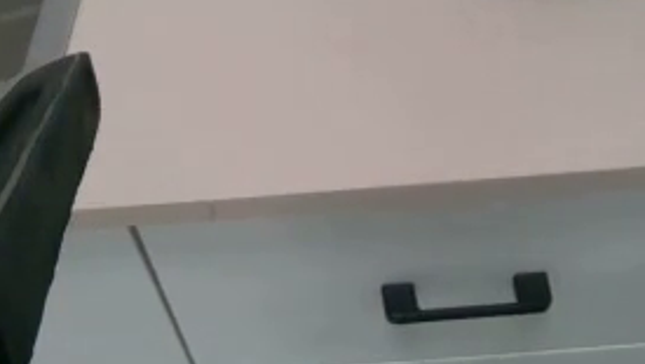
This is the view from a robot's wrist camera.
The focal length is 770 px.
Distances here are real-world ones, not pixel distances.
The segment joining the spot at pixel (97, 233) and the spot at pixel (390, 99) has a length of 0.17 meters.
Measured from the camera, the spot at pixel (390, 99) is 0.41 meters away.
Measured in 3D, the distance from the spot at pixel (545, 360) to the spot at pixel (582, 240) is 0.18 meters.
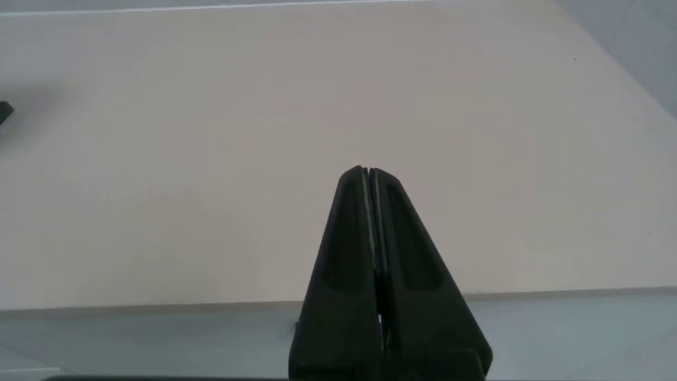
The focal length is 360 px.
The segment joining the spot at pixel (150, 290) and the spot at pixel (625, 75) has a length of 0.63 meters.
Measured from the camera, the spot at pixel (625, 75) is 0.48 meters away.
Measured in 3D, the distance from the spot at pixel (558, 248) to the spot at pixel (115, 202) is 0.44 meters.
